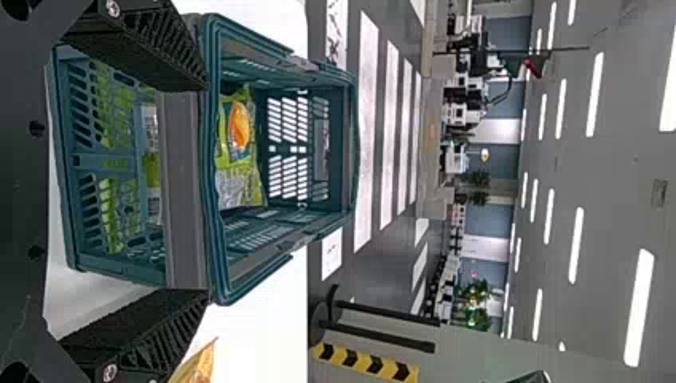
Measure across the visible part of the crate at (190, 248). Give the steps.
True size ≈ 34.1 cm
Opposite edges: (58, 165), (356, 154)
Size in the image = √((356 - 58)² + (165 - 154)²) = 298 px
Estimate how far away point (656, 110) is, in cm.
346.2
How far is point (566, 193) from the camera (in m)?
6.527
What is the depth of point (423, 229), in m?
7.918
